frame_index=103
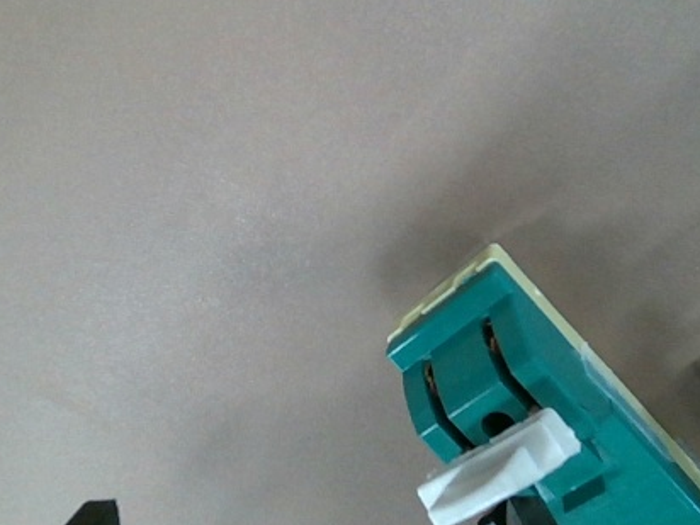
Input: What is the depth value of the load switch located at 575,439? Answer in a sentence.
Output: Its depth is about 6 inches.
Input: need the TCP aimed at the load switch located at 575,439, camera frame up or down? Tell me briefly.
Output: Up in the wrist-cam view.
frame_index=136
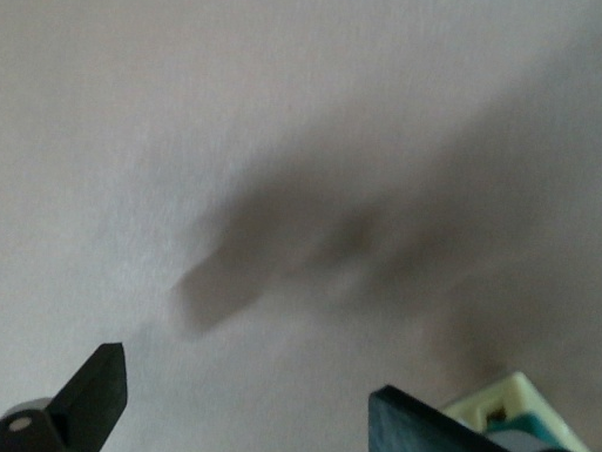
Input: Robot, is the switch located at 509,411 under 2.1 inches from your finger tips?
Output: no
